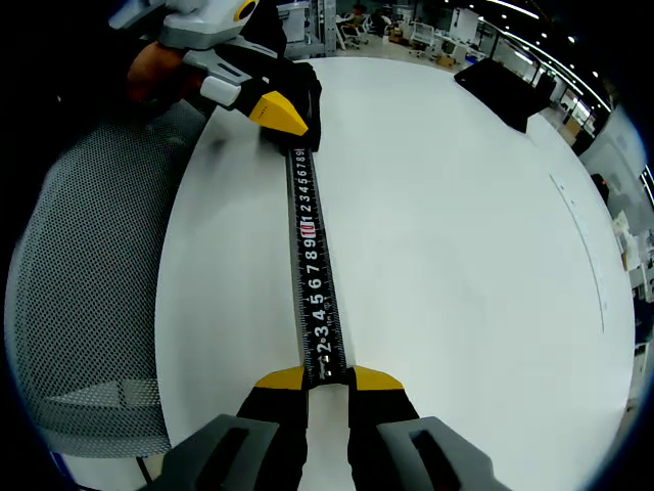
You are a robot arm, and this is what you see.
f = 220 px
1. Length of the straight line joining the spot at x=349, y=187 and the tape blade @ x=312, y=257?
About 79 millimeters
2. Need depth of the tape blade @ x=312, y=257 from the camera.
About 136 millimeters
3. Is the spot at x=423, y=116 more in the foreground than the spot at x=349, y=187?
No
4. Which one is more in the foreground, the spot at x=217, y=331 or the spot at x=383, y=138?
The spot at x=217, y=331
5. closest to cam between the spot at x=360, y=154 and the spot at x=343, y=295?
The spot at x=343, y=295
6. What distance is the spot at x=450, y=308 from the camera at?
About 139 millimeters
